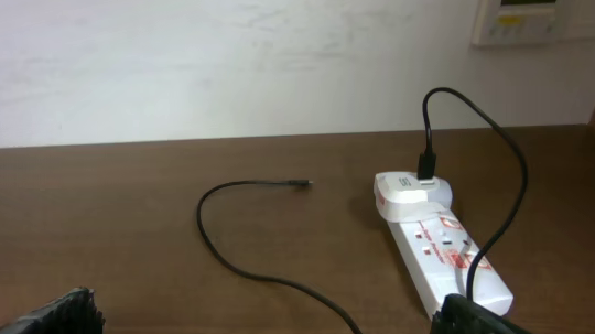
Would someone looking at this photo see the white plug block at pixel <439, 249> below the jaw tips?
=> No
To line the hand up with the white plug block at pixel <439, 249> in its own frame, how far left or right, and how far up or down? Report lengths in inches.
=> Right by 6.0 inches; down by 4.8 inches
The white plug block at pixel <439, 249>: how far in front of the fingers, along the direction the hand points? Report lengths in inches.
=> Approx. 7.7 inches
